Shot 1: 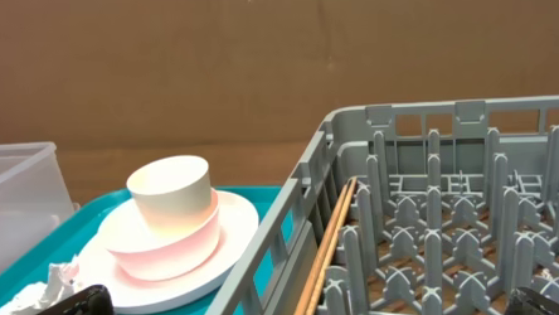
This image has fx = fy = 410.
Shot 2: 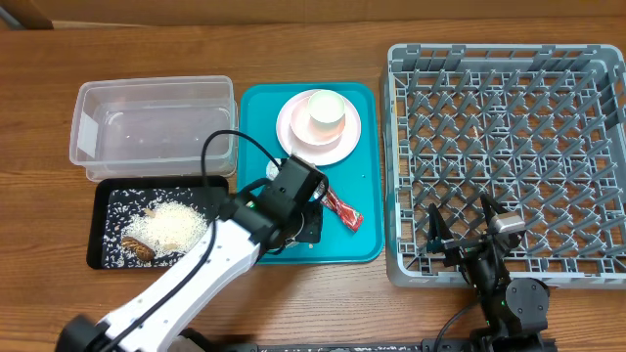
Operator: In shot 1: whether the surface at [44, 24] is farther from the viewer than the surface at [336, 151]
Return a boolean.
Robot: True
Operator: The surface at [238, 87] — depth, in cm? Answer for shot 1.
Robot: 66.2 cm
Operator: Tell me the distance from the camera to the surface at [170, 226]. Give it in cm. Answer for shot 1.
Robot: 38.1 cm
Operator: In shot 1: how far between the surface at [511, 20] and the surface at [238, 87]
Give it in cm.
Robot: 39.9 cm
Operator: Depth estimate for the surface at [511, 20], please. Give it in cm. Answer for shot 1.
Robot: 49.1 cm
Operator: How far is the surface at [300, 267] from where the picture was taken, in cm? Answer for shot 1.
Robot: 32.0 cm
